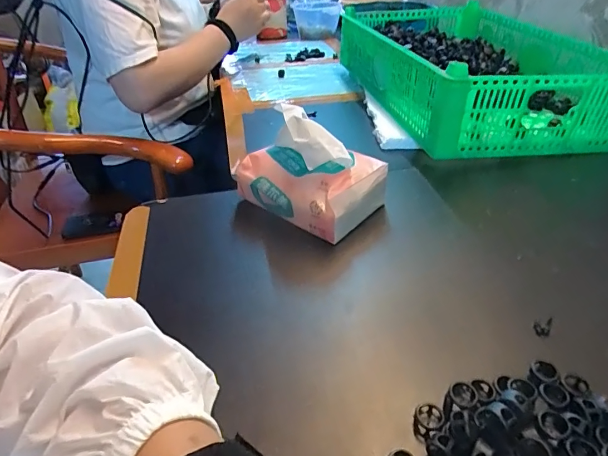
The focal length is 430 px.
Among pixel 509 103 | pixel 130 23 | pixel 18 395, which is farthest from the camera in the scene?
pixel 130 23

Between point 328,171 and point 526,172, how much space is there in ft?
0.853

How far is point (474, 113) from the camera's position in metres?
0.500

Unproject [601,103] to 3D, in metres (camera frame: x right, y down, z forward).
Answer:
(0.363, -0.153, 0.525)

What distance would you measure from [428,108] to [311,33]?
28.93 inches

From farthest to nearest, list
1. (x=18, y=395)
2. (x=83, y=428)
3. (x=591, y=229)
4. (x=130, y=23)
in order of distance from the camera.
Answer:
1. (x=130, y=23)
2. (x=591, y=229)
3. (x=18, y=395)
4. (x=83, y=428)

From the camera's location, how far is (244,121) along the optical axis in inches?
27.74

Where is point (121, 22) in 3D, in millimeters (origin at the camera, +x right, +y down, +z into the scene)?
(-300, -337, 675)

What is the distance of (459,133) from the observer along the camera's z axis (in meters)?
0.511

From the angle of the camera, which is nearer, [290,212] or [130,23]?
[290,212]

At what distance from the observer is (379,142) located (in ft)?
1.911

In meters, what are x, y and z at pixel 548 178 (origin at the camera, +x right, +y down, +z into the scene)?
(0.283, -0.058, 0.503)

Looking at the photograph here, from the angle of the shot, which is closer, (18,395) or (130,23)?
(18,395)

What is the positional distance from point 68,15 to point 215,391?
767 millimetres

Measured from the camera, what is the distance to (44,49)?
103.3cm

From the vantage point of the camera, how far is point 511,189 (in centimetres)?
48.8

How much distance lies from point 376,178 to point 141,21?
0.526 m

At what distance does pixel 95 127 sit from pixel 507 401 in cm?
91.9

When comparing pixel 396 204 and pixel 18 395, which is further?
pixel 396 204

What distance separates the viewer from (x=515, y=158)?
543 millimetres

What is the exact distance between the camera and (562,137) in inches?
21.61

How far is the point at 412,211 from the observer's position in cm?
46.0

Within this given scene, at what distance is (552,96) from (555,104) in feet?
0.043
